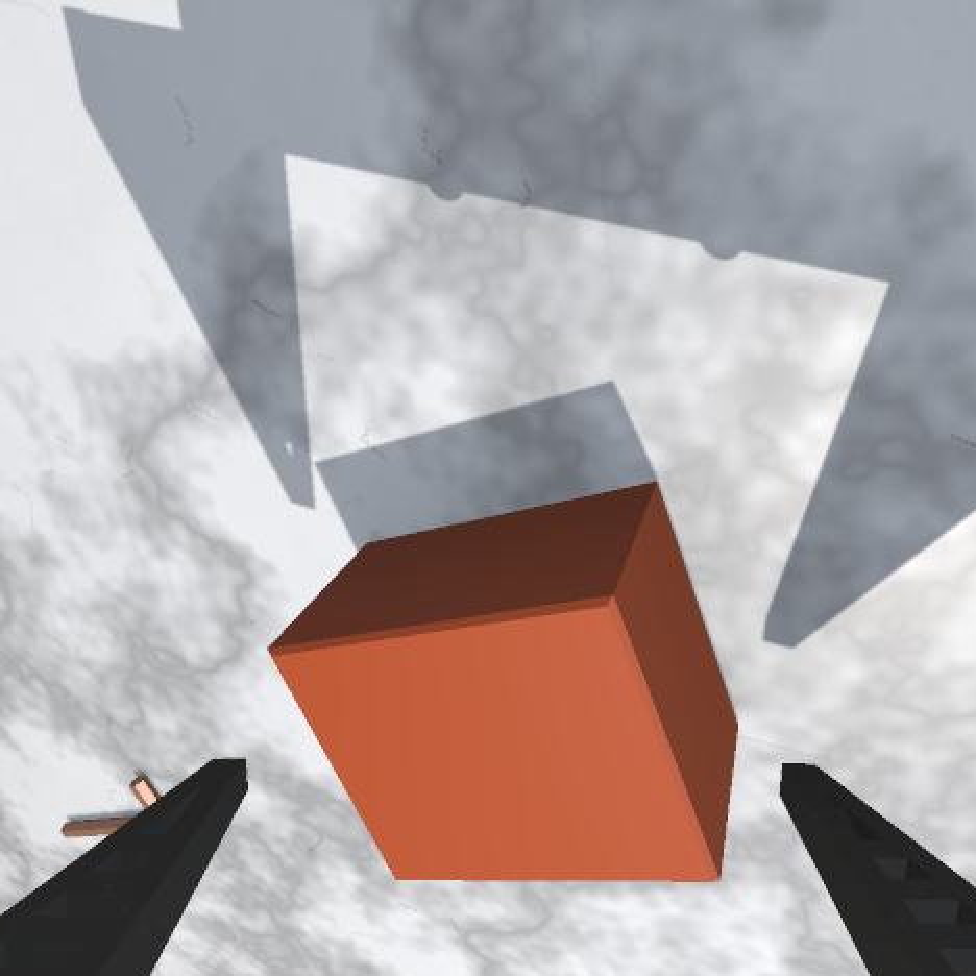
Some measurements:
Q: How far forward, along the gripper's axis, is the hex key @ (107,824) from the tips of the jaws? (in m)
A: About 0.090 metres
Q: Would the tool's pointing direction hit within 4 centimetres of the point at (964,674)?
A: No
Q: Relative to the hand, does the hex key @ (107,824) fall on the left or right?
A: Left
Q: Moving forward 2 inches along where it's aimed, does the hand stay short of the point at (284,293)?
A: No
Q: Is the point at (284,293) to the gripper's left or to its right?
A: Left
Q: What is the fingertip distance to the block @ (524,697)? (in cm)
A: About 1.5 centimetres
